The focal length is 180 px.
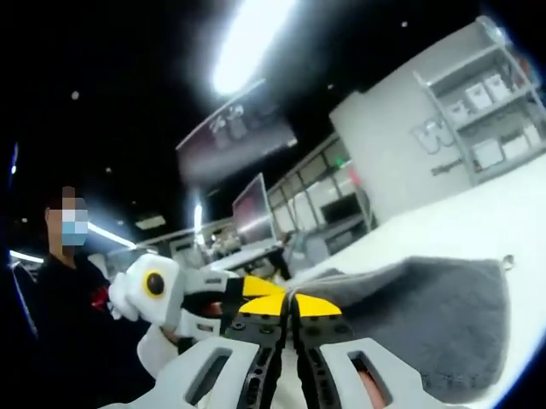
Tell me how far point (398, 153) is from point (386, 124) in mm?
486

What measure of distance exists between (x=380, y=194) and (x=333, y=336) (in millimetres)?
2936

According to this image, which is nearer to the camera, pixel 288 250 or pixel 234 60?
pixel 234 60

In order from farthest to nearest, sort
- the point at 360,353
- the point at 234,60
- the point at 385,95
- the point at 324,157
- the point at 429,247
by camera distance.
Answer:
the point at 324,157 > the point at 385,95 > the point at 234,60 > the point at 429,247 > the point at 360,353

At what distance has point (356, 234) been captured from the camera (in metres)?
2.53

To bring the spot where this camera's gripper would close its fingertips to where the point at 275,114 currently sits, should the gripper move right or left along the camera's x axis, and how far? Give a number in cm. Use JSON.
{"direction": "left", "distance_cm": 4.6}

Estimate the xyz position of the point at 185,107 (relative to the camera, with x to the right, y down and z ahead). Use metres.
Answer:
(-1.346, -1.413, 1.869)

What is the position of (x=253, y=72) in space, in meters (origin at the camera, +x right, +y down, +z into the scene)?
(-0.400, -1.763, 1.761)

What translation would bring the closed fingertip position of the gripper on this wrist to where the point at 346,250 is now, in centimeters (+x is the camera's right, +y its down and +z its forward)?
(23.8, 10.1, 57.0)

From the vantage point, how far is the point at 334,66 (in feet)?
6.12

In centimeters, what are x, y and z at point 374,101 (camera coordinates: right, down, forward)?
(140.7, -176.3, 224.0)

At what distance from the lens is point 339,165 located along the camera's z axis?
3791mm

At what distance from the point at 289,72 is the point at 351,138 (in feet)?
4.86

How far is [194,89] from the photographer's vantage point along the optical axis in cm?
166.0

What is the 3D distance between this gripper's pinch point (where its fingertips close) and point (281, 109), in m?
0.64

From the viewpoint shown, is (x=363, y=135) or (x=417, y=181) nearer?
(x=417, y=181)

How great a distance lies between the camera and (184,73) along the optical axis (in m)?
1.36

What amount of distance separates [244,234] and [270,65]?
7.066 feet

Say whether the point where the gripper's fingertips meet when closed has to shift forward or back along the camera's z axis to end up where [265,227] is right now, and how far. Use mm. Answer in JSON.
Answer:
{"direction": "forward", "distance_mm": 483}

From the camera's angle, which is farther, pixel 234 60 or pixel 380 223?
pixel 380 223

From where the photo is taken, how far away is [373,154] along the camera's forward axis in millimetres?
2524

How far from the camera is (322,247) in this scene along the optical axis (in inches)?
86.12

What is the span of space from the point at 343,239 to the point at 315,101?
224.8 cm

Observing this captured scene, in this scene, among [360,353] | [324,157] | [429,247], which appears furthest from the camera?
[324,157]

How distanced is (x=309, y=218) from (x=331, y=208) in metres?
1.11

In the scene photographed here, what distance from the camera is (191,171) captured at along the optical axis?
783 mm

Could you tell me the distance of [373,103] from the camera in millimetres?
2257
